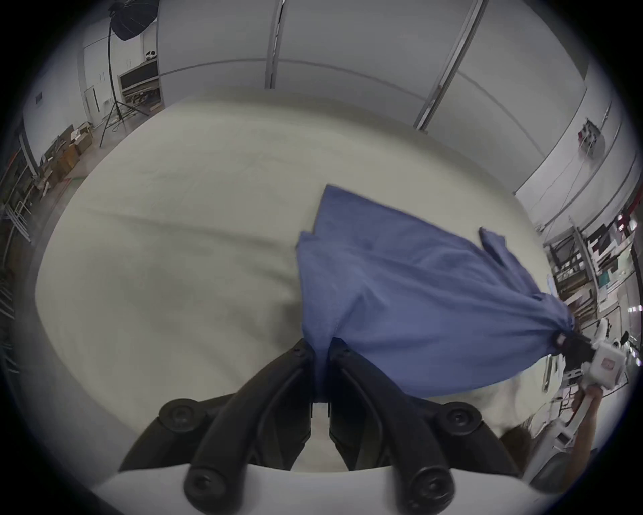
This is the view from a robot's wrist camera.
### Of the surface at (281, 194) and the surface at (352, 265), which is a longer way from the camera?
The surface at (281, 194)

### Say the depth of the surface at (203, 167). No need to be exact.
0.30 m

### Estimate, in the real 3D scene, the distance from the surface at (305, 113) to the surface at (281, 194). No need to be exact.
0.43 m

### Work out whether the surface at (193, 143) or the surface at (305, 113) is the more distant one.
The surface at (305, 113)

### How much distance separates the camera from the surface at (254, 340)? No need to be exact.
0.20 m

